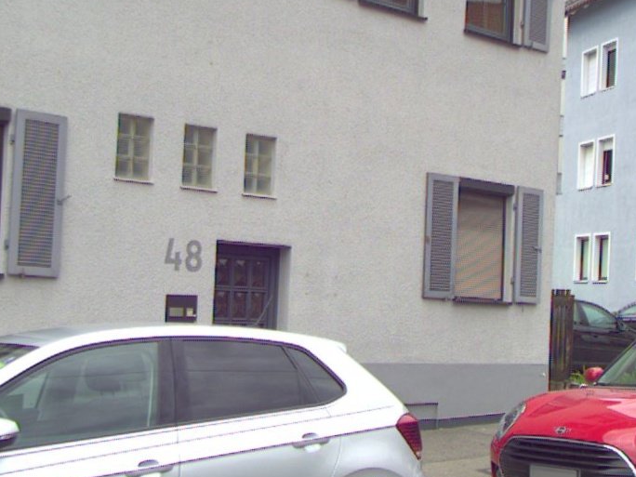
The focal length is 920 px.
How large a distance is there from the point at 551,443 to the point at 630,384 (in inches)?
38.5

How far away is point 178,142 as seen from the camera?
906 centimetres

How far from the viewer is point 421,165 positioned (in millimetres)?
10929

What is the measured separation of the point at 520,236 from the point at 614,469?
6.20 meters

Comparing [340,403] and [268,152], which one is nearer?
[340,403]

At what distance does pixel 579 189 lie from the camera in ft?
105

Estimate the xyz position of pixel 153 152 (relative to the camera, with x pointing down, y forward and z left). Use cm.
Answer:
(-79, 877, 160)

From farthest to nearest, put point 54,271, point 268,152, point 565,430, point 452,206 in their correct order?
1. point 452,206
2. point 268,152
3. point 54,271
4. point 565,430

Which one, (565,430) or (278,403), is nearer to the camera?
(278,403)

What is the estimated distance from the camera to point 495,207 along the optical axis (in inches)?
466

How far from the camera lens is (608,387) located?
658 centimetres

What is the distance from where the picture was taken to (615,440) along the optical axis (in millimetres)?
5931

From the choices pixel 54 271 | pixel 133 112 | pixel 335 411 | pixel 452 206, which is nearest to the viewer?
pixel 335 411

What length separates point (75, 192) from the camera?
8232 mm

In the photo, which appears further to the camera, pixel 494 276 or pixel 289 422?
pixel 494 276

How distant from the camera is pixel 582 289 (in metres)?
31.5

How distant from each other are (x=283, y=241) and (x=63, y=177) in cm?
252

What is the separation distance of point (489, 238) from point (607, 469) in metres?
5.97

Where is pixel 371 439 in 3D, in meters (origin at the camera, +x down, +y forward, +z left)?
(0.96, 4.55, -0.26)

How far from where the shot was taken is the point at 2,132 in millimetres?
7848

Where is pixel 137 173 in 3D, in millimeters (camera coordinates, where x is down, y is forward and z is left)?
(-605, 8781, 1765)

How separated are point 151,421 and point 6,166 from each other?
4717mm

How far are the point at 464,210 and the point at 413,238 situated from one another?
107cm
